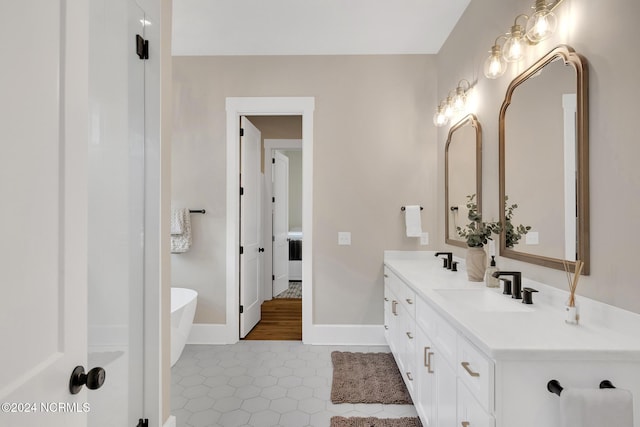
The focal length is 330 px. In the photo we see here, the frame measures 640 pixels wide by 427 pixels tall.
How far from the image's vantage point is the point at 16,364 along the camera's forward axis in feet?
1.97

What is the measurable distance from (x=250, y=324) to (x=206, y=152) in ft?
5.96

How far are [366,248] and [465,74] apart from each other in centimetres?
166

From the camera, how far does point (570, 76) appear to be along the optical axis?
140 centimetres

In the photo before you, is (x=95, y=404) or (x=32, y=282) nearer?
(x=32, y=282)

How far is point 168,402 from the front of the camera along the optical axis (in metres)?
1.68

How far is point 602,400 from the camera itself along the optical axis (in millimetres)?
887

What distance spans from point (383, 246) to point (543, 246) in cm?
164

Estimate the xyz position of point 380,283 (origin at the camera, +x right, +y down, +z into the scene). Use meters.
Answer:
(0.57, 0.66, 3.15)

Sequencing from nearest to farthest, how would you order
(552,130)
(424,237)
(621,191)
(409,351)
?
(621,191), (552,130), (409,351), (424,237)

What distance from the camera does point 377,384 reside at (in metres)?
2.34

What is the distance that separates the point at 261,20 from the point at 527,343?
8.98 feet

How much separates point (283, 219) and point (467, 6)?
3601mm

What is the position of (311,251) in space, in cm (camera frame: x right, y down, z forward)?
(-8, 36, 314)

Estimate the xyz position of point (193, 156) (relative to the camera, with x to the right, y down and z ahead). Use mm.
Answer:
(-1206, -543, 3172)

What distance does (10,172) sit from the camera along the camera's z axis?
59 centimetres

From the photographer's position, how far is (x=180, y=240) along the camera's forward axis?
3064mm

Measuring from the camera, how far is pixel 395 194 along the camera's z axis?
314 centimetres

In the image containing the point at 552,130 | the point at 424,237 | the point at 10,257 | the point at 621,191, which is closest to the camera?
the point at 10,257

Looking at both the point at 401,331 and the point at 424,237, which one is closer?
the point at 401,331

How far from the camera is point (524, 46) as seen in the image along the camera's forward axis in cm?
172

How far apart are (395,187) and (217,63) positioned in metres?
2.06

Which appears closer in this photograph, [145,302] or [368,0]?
[145,302]
